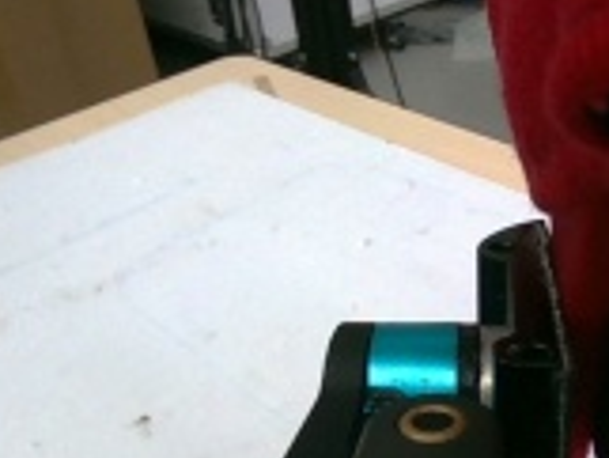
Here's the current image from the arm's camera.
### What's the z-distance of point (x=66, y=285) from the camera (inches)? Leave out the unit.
18.8

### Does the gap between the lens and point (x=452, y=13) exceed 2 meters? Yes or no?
Yes

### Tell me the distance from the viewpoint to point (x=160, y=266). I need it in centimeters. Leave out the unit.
47.9

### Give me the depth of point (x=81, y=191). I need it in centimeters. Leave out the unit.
57.3

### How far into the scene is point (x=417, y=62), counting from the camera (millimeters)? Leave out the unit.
2341

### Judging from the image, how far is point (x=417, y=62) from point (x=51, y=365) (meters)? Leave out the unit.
2.043

